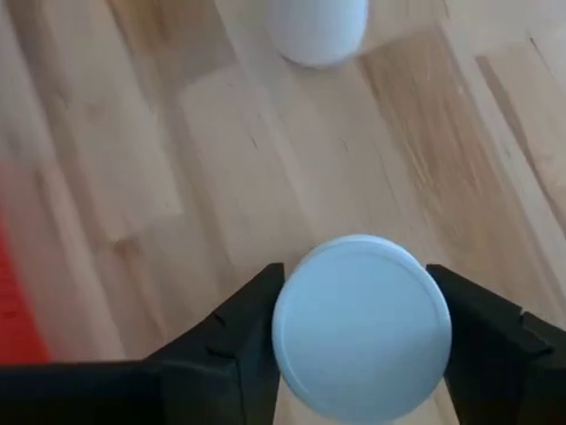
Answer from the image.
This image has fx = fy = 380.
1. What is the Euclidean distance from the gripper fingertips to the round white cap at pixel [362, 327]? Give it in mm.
~36mm.
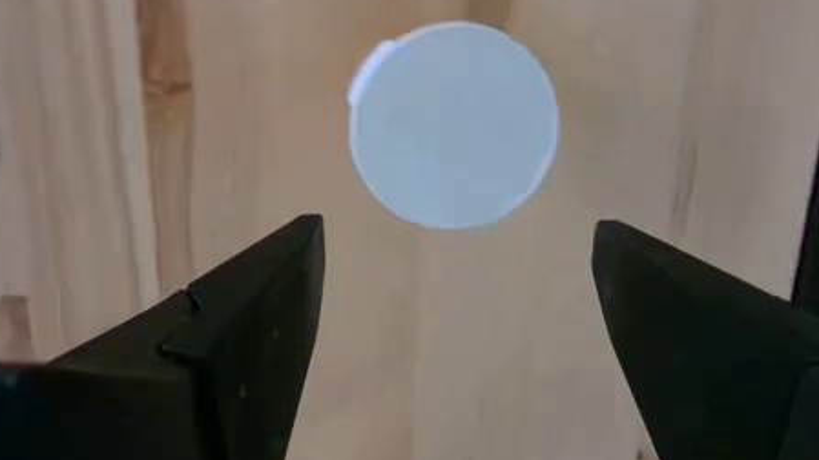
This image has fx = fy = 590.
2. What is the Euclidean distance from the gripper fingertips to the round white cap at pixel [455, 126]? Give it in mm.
~28mm.
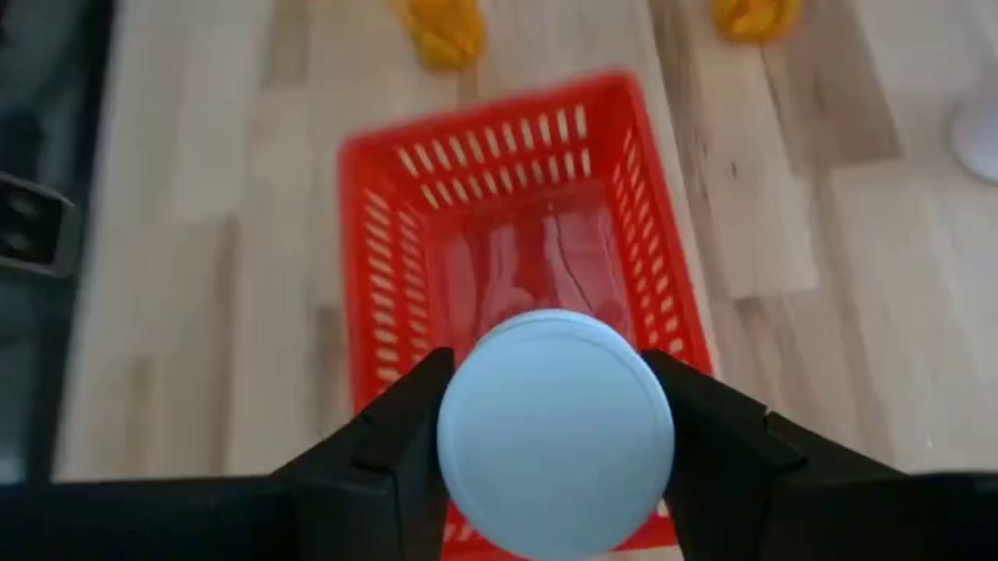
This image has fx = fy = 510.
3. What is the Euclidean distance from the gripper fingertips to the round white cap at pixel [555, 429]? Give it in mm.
~33mm.
